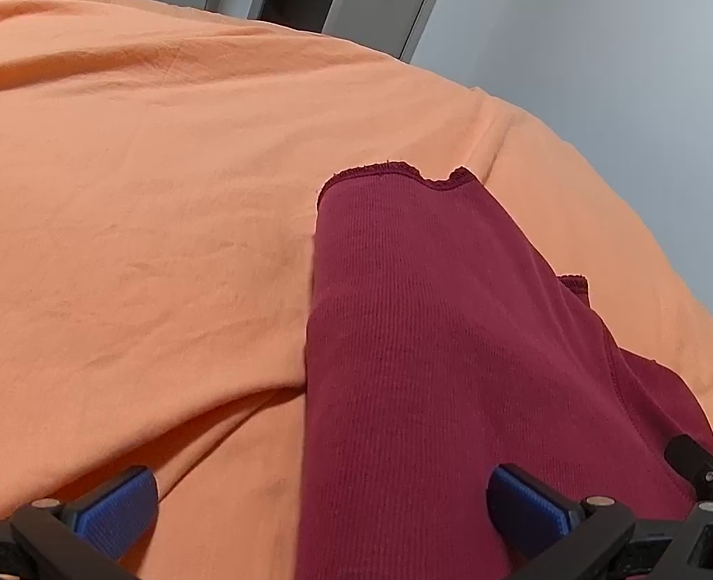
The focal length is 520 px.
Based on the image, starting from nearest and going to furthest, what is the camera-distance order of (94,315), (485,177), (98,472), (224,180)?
(98,472) → (94,315) → (224,180) → (485,177)

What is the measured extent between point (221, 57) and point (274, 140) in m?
0.155

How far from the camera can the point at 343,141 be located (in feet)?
1.432

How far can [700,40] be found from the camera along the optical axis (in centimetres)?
131.0

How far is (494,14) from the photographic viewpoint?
2532mm

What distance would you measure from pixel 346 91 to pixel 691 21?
158.6 centimetres

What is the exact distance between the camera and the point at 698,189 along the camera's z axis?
1.337 meters

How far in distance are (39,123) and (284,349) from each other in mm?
241

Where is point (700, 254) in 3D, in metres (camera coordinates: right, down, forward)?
(1.025, -0.132, 1.316)

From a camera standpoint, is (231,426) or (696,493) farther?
(696,493)

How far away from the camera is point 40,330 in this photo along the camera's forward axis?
160mm

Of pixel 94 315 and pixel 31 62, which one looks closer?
pixel 94 315

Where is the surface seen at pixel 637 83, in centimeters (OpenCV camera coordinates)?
(102.6, -77.5, 160.8)

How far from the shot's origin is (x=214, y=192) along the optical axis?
276 mm

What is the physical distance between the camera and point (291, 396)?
174mm

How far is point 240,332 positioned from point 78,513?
0.112m

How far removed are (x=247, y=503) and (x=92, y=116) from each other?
0.293 meters

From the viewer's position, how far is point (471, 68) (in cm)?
272.3

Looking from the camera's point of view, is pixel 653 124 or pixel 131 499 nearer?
pixel 131 499

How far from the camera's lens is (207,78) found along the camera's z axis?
446mm

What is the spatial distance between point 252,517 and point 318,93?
18.23 inches

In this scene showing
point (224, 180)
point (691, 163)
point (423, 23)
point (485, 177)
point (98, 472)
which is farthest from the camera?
point (423, 23)

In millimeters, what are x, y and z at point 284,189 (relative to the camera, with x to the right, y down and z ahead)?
(-45, -65, 330)
